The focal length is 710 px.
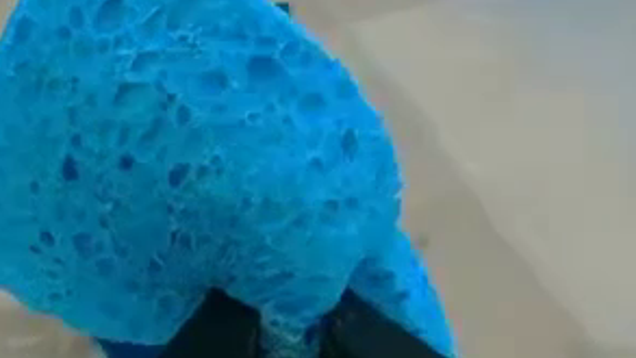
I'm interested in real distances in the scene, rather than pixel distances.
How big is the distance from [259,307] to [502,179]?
0.385ft

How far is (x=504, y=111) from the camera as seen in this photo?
0.197m

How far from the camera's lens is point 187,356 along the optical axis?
0.252ft

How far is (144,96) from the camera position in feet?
0.287

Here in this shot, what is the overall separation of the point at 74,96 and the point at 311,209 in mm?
34

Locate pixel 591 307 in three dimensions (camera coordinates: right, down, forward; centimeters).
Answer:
(6.9, 3.3, 19.2)

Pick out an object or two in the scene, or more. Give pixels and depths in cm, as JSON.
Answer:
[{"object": "bright blue sponge", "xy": [157, 107], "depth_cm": 8.7}, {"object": "darker blue sponge", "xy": [424, 302], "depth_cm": 10.6}]

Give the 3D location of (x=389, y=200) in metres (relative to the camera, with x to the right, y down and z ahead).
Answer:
(0.009, 0.003, 0.096)

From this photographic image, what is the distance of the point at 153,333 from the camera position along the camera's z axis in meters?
0.101

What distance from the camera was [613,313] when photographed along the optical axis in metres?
0.193

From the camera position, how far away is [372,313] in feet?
0.305

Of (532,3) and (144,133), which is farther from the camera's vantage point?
(532,3)

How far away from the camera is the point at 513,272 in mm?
189

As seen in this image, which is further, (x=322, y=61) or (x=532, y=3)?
(x=532, y=3)

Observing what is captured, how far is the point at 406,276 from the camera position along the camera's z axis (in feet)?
0.338

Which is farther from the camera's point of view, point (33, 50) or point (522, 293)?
point (522, 293)

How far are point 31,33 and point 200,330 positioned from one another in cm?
4.5
